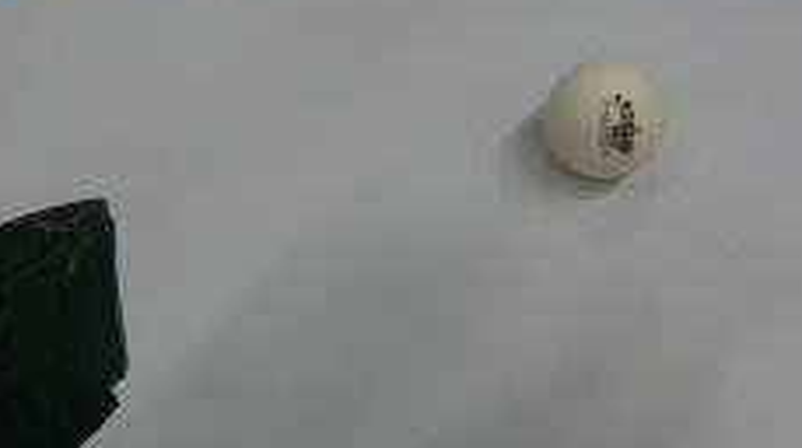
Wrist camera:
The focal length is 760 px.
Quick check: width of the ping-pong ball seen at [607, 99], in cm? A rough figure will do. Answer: 4cm
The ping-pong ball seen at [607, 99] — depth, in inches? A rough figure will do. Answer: 9in
